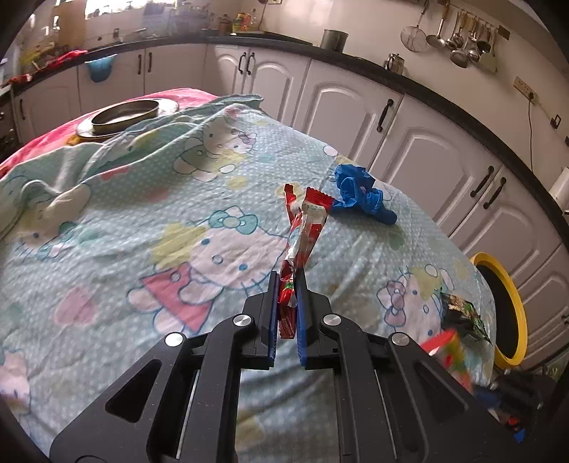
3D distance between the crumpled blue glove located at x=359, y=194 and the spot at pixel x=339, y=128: 66.4 cm
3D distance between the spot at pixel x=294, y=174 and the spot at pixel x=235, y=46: 115.2 cm
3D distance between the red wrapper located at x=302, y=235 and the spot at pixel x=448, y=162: 68.7 cm
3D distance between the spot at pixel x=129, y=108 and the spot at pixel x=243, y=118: 23.8 cm
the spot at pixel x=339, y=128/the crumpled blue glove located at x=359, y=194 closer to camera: the crumpled blue glove located at x=359, y=194
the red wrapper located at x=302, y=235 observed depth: 12.9 cm
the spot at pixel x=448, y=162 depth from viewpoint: 53.3 cm
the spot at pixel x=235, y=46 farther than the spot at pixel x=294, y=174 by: 63.2 cm
